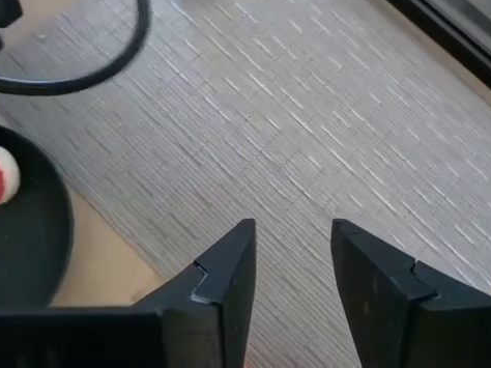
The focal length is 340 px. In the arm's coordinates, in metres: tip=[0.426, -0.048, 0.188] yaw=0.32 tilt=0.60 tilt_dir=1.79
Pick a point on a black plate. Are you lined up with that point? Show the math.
Black plate: at (4, 243)
Going straight down, the gripper lands at: (265, 255)
Gap right in the picture ≈ -0.211 m
Gap up in the picture ≈ 0.008 m
Picture right, in the arm's axes = (cos(yaw), sin(yaw)) = (cos(0.32), sin(0.32)) = (0.949, 0.315)
Picture up, in the arm's axes = (-sin(yaw), cos(yaw)) = (-0.315, 0.949)
Move = gap right × picture right + gap up × picture up = -0.211 × (0.949, 0.315) + 0.008 × (-0.315, 0.949) = (-0.203, -0.059) m
Target = tip + move = (0.426, -0.048) + (-0.203, -0.059) = (0.223, -0.107) m
Distance to move = √((-0.203)² + (-0.059)²) = 0.211 m
Lined up (within 0.02 m)? 0.211 ≥ 0.02, so no
